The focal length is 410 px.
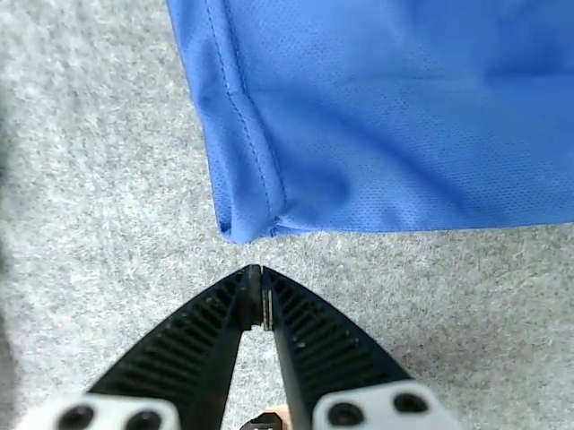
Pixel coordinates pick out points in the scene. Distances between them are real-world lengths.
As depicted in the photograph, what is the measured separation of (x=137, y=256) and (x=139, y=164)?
43mm

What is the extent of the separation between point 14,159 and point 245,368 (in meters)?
0.140

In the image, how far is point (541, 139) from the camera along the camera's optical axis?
14.9 cm

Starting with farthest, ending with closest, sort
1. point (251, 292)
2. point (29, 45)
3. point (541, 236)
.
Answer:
point (541, 236) > point (29, 45) > point (251, 292)

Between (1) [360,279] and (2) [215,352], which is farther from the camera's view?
(1) [360,279]

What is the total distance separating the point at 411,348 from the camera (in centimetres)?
19.8

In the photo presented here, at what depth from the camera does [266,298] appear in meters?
0.120

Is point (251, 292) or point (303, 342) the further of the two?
point (251, 292)

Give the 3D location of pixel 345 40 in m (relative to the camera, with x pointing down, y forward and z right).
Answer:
(-0.059, 0.142, 0.024)

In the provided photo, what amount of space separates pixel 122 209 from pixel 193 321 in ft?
0.292

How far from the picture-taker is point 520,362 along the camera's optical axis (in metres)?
0.201

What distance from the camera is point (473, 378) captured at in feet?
0.672

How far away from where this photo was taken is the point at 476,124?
0.148m

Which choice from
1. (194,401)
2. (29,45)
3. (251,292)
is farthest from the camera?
(29,45)

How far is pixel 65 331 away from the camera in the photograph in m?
0.202

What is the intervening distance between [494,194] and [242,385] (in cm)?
14.8

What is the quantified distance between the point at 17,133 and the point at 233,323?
122 mm

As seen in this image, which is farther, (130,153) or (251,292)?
(130,153)

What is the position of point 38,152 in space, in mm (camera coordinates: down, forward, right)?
(-23, 165, -96)

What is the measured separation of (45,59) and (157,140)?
48 mm

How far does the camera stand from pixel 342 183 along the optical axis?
0.146 meters

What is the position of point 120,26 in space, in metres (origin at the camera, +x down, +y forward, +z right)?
(-0.066, 0.146, -0.055)

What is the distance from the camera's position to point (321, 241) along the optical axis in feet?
0.585
